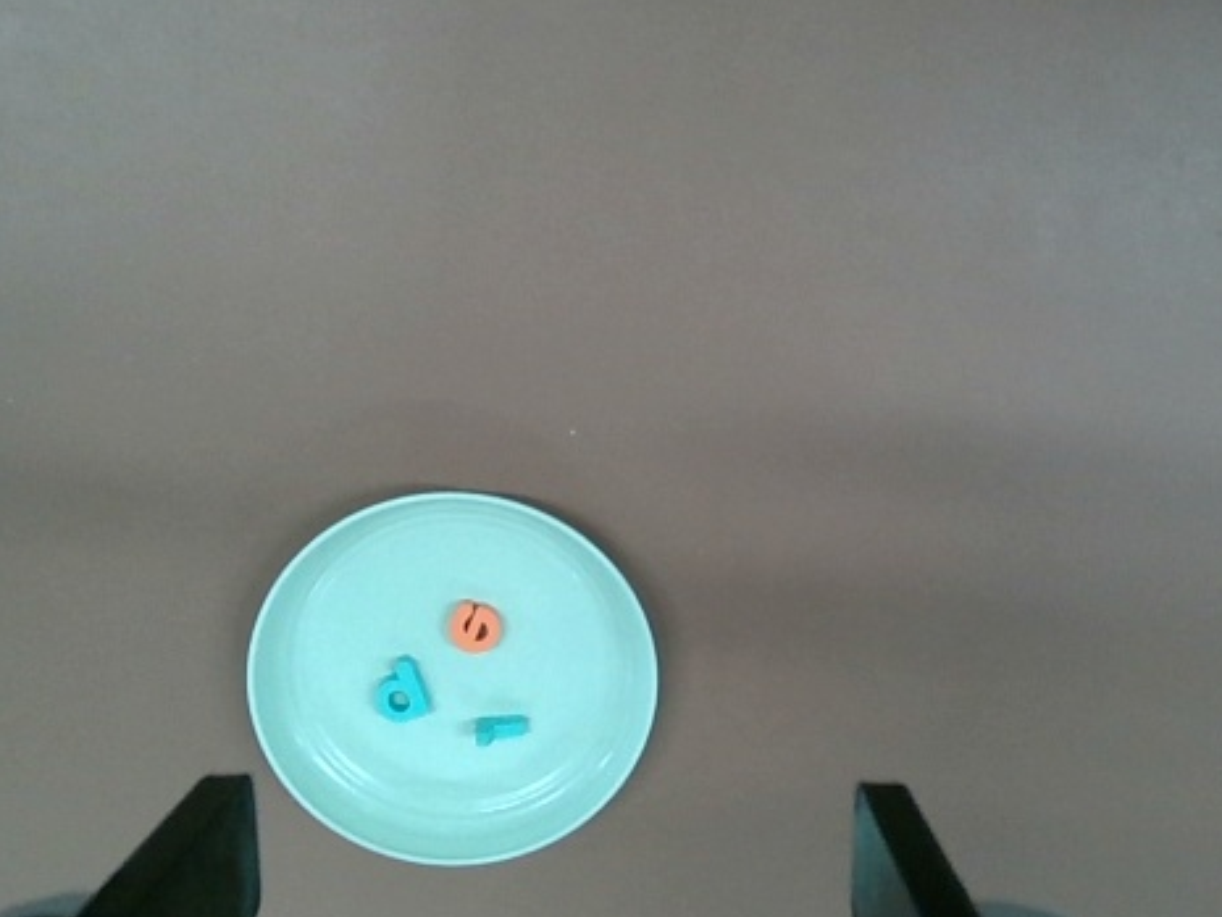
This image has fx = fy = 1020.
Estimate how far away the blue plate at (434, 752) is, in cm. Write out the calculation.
Physical size ≈ 19.8 cm
Opposite edges: (248, 677), (655, 677)
Size in pixels = 655 - 248 = 407 px
Distance from the camera = focal length × physical size / size in pixels = 1020 × 19.8 / 407 = 49.6 cm
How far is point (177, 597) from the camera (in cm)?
50.3
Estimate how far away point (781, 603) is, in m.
0.52
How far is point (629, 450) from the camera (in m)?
0.50
